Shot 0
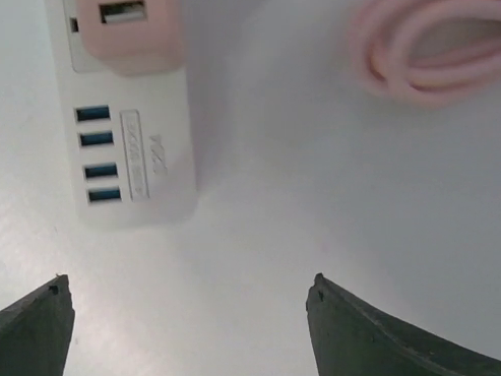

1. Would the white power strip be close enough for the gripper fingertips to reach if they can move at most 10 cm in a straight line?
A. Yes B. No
A
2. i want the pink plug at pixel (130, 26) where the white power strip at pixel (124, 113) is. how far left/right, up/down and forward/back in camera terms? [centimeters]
1.0 cm to the left, then 0.9 cm down, then 5.1 cm forward
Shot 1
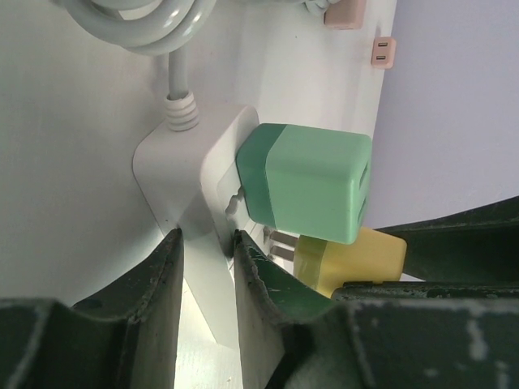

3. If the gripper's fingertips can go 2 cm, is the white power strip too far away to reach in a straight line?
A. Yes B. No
A
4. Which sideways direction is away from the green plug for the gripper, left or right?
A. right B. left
B
